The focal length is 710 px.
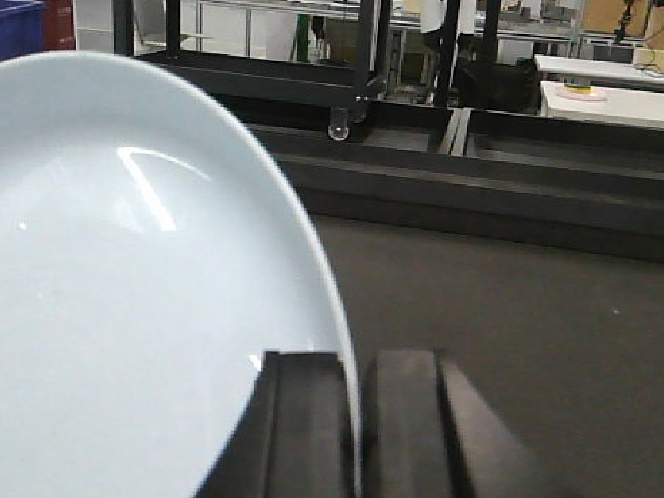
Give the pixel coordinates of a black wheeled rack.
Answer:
[266, 79]

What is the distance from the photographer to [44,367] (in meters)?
0.17

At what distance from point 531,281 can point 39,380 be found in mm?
803

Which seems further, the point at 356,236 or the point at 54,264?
the point at 356,236

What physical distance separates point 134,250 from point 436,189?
860 millimetres

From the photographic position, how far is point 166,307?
0.542 ft

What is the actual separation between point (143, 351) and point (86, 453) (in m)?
0.03

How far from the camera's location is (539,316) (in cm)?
82.5

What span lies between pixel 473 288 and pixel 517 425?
258 millimetres

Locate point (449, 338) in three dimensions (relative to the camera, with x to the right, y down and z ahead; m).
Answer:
(0.127, 0.097, 0.770)

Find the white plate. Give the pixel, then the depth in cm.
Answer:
(80, 344), 16.9 cm

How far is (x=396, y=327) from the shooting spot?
2.576 ft

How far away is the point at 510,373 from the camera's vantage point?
717 millimetres

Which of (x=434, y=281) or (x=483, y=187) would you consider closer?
(x=434, y=281)

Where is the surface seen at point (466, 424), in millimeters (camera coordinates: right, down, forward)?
(17, 22, 88)

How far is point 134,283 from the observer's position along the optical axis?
0.17 meters

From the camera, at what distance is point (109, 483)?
0.16m

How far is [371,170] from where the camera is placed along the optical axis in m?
1.12

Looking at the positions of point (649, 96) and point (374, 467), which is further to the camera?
point (649, 96)
